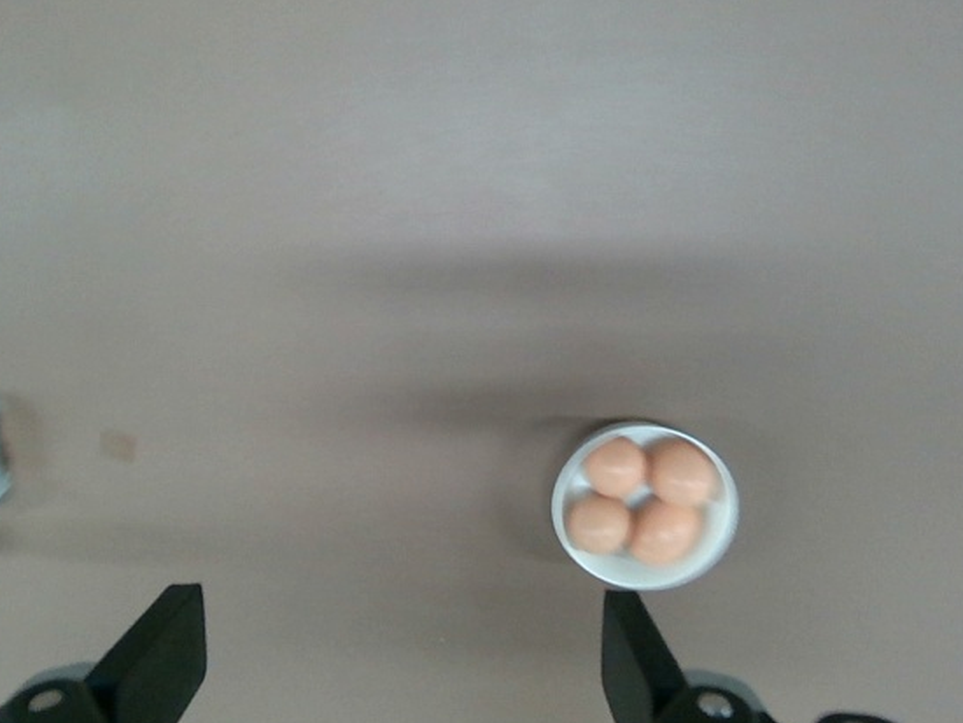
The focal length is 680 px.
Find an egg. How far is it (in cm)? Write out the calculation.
Position in the image: (615, 466)
Opposite edges: (591, 486), (642, 452)
Apparent span = √((642 − 591)² + (486 − 452)²) = 61 px
Real span ≈ 4.0 cm
Distance from the camera = focal length × real span ÷ apparent span = 680 × 4.0 ÷ 61 = 44.6 cm
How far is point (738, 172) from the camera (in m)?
0.446
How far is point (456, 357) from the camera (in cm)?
49.4
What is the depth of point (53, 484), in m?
0.552
